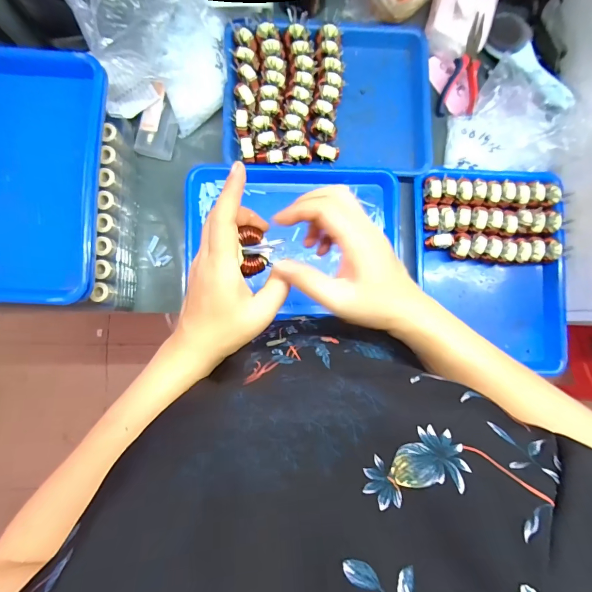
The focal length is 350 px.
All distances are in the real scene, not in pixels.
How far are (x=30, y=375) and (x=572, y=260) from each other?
5.162 feet

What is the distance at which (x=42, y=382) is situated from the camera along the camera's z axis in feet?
4.106

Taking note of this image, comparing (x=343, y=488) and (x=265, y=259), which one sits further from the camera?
(x=265, y=259)

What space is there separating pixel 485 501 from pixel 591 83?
664 millimetres

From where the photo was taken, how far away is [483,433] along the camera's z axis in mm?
184

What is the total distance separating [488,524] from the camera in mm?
146

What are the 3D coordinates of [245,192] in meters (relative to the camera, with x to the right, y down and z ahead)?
(-0.080, -0.162, 0.544)

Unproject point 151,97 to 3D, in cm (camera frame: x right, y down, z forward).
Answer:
(-21.7, -29.7, 52.0)

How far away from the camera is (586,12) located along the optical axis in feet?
1.747

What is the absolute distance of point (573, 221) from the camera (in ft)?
1.818

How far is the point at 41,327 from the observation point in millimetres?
1202

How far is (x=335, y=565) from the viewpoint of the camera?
0.137 metres

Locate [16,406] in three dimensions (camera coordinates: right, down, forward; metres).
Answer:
(-0.992, 0.394, 1.232)

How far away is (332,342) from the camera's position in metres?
0.315

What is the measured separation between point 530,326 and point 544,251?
12.4 centimetres

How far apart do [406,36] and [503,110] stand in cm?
20.4

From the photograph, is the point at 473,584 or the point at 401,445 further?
the point at 401,445

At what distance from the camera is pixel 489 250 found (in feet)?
1.794

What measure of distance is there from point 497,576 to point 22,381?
1523mm

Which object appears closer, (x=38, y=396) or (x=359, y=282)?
(x=359, y=282)

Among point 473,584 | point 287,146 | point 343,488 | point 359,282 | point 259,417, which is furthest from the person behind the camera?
point 287,146

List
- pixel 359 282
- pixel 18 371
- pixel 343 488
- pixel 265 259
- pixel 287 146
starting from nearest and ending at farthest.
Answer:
pixel 343 488 → pixel 359 282 → pixel 265 259 → pixel 287 146 → pixel 18 371

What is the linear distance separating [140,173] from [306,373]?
461 mm
